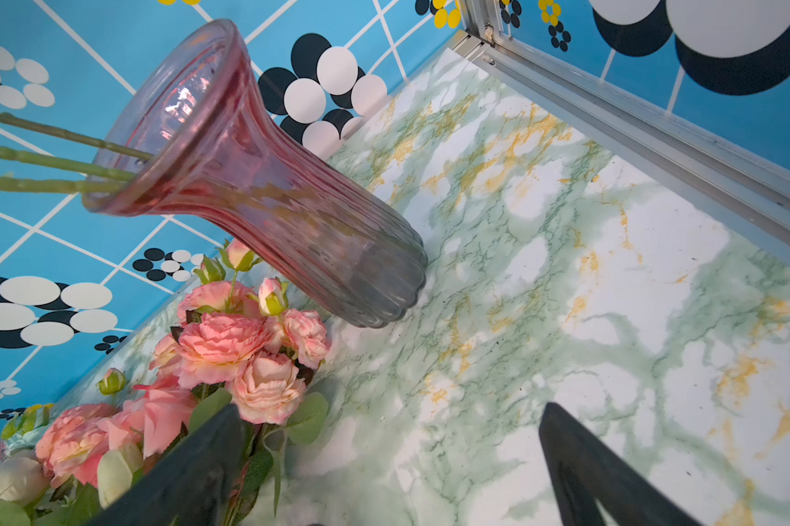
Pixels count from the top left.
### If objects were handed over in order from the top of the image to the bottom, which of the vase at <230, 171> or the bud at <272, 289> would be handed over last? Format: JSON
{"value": "the bud"}

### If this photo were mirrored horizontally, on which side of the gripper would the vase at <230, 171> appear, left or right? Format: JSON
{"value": "right"}

